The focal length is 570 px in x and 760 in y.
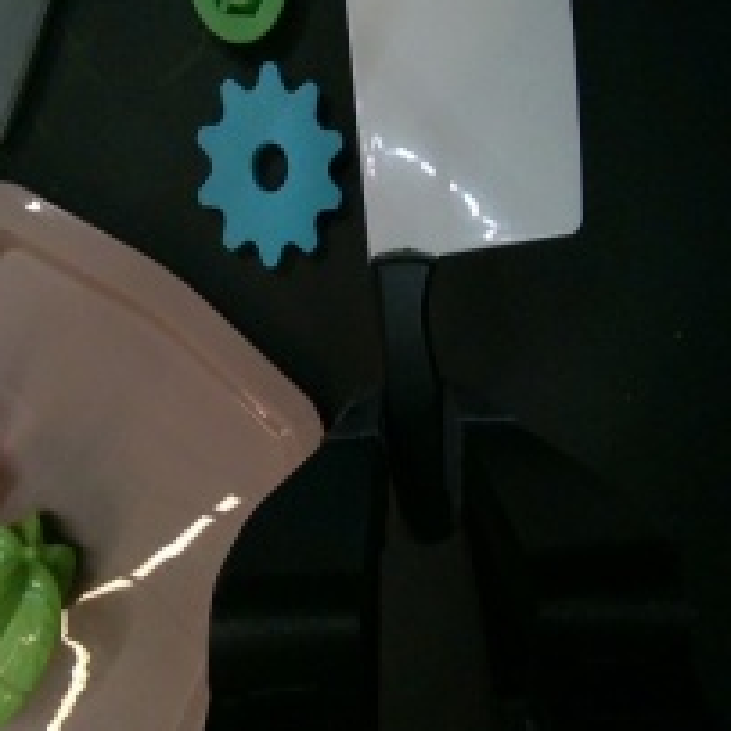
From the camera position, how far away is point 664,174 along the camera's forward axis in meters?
0.21

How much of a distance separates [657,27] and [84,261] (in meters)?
0.23

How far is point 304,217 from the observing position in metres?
0.22

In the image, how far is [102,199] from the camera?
0.22 metres

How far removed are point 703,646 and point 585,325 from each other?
120 millimetres

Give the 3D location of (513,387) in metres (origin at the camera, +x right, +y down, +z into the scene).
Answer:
(0.060, 0.007, 0.227)

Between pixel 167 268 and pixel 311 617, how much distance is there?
178 mm

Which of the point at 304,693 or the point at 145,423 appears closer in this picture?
the point at 304,693

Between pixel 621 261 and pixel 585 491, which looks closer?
pixel 585 491

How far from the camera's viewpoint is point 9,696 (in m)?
0.22

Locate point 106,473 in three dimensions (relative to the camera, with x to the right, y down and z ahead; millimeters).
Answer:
(-107, 33, 237)

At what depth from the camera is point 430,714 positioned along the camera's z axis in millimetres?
249

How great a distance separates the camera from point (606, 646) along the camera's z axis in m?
0.07

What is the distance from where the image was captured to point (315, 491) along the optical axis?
0.09 meters

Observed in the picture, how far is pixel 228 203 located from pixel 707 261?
189 millimetres

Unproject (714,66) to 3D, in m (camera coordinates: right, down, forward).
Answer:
(0.135, -0.086, 0.208)

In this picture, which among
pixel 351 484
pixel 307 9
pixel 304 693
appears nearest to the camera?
pixel 304 693

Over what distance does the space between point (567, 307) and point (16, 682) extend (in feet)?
0.77

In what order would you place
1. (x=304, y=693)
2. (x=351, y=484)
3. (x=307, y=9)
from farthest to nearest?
1. (x=307, y=9)
2. (x=351, y=484)
3. (x=304, y=693)

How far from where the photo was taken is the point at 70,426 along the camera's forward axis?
0.770ft

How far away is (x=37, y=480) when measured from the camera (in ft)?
0.78

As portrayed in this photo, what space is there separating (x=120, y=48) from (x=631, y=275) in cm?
21.0
